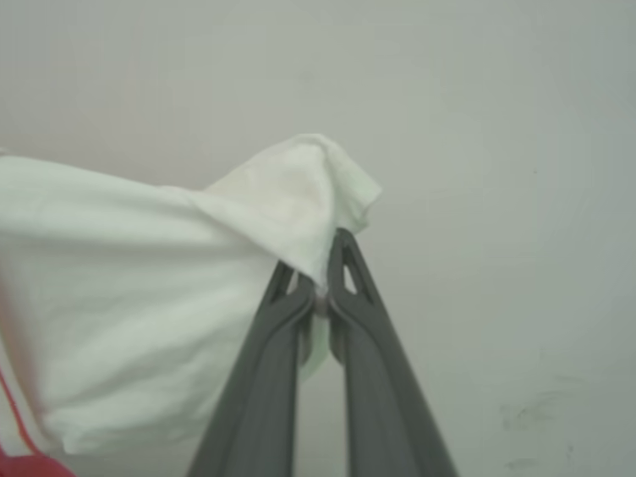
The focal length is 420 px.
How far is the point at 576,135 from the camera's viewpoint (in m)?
0.365

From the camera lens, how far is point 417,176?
37.0 centimetres

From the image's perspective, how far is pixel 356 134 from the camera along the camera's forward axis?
35.1 cm

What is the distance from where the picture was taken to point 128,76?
0.319m

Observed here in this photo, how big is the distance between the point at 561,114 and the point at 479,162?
0.266ft

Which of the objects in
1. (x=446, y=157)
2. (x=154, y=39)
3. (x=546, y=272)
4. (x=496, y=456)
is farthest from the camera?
(x=496, y=456)

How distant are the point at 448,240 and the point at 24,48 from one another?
392 mm

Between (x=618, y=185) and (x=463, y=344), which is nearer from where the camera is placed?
(x=618, y=185)

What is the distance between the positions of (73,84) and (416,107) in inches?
11.02

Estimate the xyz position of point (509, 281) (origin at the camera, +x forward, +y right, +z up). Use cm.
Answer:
(42.0, 19.4, -4.3)

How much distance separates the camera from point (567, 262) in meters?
0.417

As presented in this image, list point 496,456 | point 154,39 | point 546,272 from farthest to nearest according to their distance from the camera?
1. point 496,456
2. point 546,272
3. point 154,39

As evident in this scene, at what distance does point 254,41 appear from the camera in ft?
1.033

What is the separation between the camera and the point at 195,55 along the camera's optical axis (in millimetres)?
316

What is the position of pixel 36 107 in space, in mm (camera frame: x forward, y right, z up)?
(323, -227, 106)

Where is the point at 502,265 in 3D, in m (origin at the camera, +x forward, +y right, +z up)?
(0.412, 0.184, -0.026)

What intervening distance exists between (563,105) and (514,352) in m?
0.264

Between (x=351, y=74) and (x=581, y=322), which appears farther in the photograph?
(x=581, y=322)

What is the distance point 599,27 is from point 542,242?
0.194 meters

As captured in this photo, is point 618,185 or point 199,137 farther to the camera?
point 618,185

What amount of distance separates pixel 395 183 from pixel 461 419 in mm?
308

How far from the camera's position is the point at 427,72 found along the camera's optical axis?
1.096ft

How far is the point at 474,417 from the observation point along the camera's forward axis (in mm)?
493
